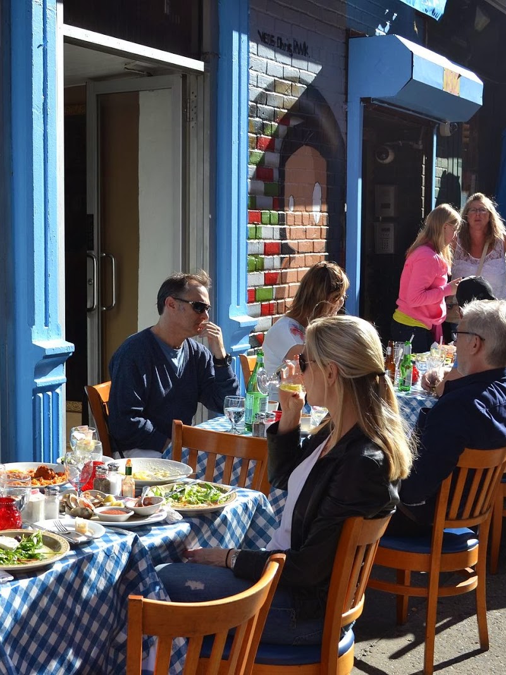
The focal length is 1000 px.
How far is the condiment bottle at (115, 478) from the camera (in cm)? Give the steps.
Edges: (114, 460), (114, 495)
True size ~ 11.4 cm
Size in the image = 495 - 460 = 35 px
Distance from the camera = focal length * true size / size in the image = 1000 * 11.4 / 35 = 325.7 cm
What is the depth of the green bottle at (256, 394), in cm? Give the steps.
Edges: (257, 350), (252, 429)
True size ~ 35.4 cm
Size in the image = sqrt((257 - 252)**2 + (429 - 350)**2) = 79 px
Distance from the camera = focal length * true size / size in the image = 1000 * 35.4 / 79 = 448.1 cm
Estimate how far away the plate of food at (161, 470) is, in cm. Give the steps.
Edges: (132, 472), (191, 469)
True size ~ 21.9 cm
Size in the image = sqrt((191 - 132)**2 + (472 - 469)**2) = 59 px
Distance from the camera = focal length * true size / size in the image = 1000 * 21.9 / 59 = 371.2 cm
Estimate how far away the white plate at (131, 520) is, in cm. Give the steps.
Edges: (90, 520), (167, 513)
True size ~ 23.3 cm
Size in the image = sqrt((167 - 90)**2 + (520 - 513)**2) = 77 px
Distance from the camera = focal length * true size / size in the image = 1000 * 23.3 / 77 = 302.6 cm
